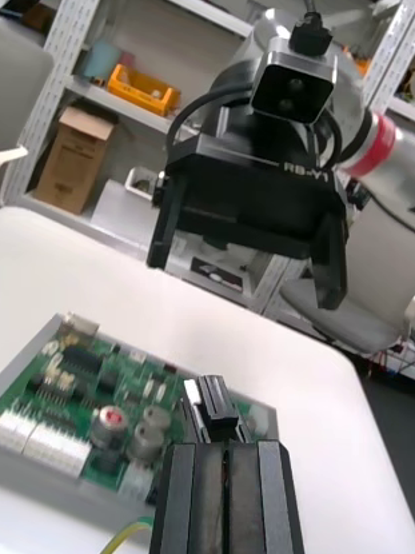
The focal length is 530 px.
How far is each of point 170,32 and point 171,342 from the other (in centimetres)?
262.9

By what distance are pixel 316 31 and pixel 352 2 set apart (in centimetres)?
300.9

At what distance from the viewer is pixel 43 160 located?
287.7 cm

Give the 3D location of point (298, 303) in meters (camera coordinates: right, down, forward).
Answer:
(0.402, 0.115, 2.324)

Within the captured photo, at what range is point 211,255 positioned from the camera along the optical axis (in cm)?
312.1

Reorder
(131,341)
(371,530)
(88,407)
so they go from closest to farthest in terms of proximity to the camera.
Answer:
(88,407), (371,530), (131,341)

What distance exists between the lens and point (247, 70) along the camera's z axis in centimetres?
33.8

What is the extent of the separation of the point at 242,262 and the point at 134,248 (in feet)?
2.382

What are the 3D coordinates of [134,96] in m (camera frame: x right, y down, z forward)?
(-0.379, -0.931, 2.645)

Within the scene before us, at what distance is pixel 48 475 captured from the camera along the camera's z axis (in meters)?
0.280

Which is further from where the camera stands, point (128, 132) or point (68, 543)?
point (128, 132)

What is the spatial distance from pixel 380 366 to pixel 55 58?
2445 millimetres

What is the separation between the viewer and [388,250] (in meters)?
2.394

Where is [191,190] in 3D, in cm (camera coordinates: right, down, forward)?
(-1.0, -5.3, 31.6)

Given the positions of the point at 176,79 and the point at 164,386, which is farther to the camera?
the point at 176,79

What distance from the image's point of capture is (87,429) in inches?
12.86

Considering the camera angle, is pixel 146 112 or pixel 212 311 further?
pixel 146 112

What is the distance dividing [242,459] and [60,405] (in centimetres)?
25.0

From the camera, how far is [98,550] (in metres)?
0.287

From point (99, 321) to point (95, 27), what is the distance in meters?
2.459

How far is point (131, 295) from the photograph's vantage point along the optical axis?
35.13 inches

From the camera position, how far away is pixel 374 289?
237.6 cm

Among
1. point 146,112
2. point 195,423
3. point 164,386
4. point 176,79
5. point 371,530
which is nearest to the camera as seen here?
point 195,423
